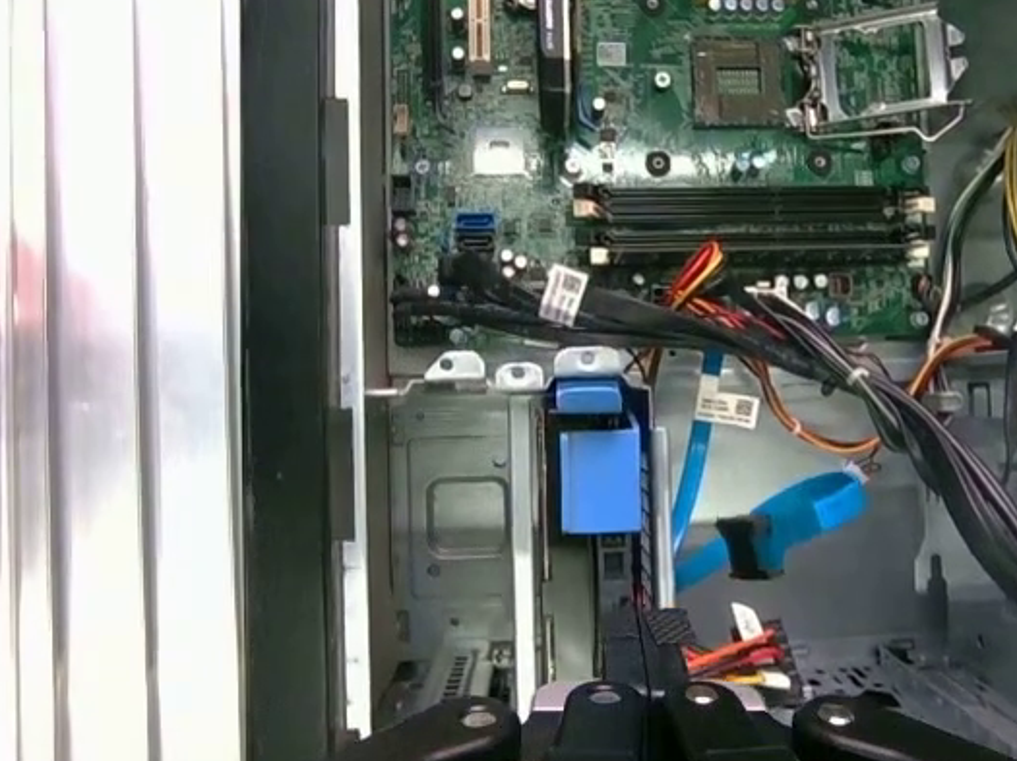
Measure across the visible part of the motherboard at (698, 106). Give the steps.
Physical size: about 23.4 cm
Endpoints: (390, 106), (928, 106)
Apparent size = 928 - 390 = 538 px
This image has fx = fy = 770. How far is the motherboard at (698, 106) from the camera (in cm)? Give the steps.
Distance = focal length * physical size / apparent size = 770 * 23.4 / 538 = 33.5 cm
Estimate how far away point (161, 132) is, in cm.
35.2
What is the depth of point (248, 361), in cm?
17.8
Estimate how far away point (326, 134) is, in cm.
18.7
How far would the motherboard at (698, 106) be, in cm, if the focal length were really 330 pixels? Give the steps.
Distance = focal length * physical size / apparent size = 330 * 23.4 / 538 = 14.4 cm
